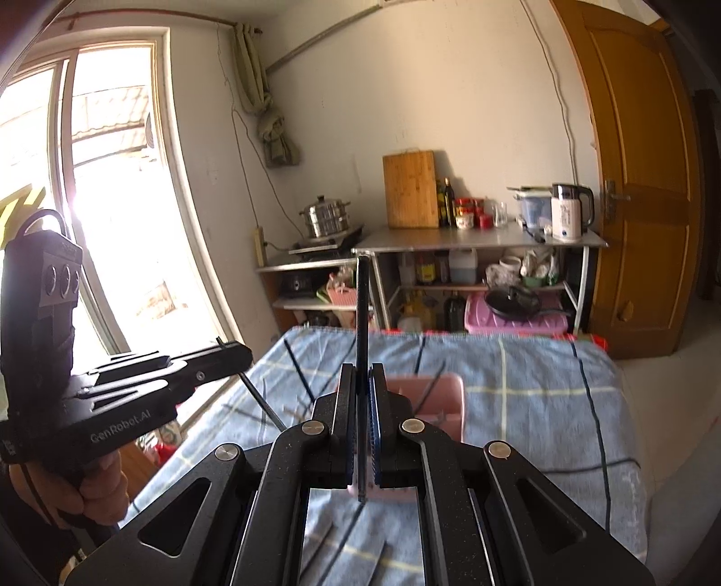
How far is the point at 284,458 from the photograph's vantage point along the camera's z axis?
65 millimetres

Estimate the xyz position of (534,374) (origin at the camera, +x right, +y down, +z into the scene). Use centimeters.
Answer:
(31.6, 13.0, 41.6)

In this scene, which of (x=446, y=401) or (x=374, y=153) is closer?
(x=446, y=401)

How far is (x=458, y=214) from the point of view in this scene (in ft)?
4.643

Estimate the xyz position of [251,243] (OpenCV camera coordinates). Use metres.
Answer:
(-0.641, -0.353, 1.548)

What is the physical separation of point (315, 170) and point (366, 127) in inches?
17.73

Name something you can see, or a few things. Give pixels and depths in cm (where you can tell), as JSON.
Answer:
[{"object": "pink utensil caddy", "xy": [444, 397], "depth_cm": 30.3}, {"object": "window", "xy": [90, 203]}, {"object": "black chopstick", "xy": [264, 406]}]

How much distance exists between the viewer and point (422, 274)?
1.584 meters

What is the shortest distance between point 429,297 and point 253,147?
1468 mm

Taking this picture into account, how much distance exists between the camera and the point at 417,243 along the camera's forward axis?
124.9 cm

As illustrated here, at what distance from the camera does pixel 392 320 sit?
1544 millimetres

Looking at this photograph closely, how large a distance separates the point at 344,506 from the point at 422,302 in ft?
4.852

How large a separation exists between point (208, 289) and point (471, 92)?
6.035 ft

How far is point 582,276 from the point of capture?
3.043 ft

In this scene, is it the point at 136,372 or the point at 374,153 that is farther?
the point at 374,153

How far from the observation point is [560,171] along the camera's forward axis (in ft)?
3.582

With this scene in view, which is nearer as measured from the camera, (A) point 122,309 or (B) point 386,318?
(B) point 386,318

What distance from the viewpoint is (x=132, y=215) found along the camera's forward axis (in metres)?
2.354
